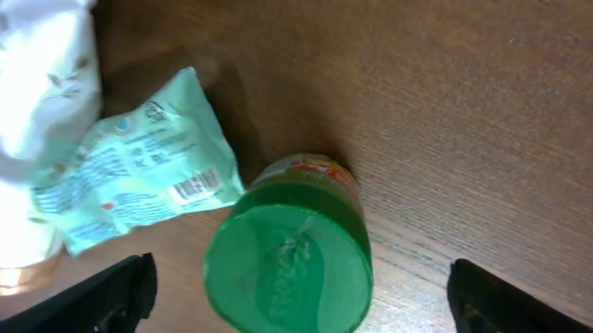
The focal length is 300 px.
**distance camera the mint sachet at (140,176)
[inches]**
6.6 inches

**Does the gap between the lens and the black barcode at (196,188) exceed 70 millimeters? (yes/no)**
Yes

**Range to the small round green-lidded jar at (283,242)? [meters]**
0.111 meters

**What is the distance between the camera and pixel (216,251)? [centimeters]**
11.5 centimeters

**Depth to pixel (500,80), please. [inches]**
6.4 inches

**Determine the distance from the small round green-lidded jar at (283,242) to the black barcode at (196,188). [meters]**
0.084 meters

